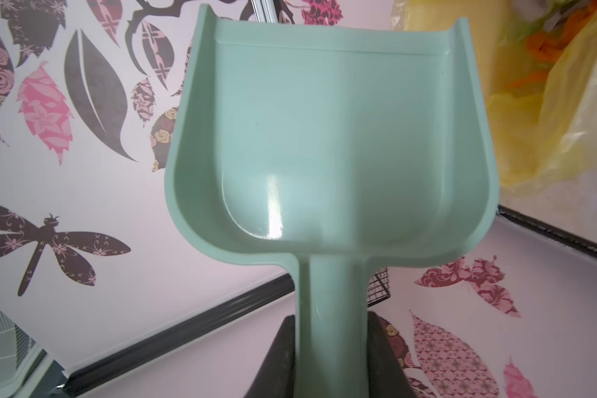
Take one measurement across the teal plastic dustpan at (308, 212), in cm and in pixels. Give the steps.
Real size ≈ 12.8 cm
Endpoints: (167, 205), (490, 222)
Size in the image = √((490 − 167)² + (222 − 205)²) = 323 px
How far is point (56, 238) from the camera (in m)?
0.40
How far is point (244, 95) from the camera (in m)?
0.13
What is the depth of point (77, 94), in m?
0.34
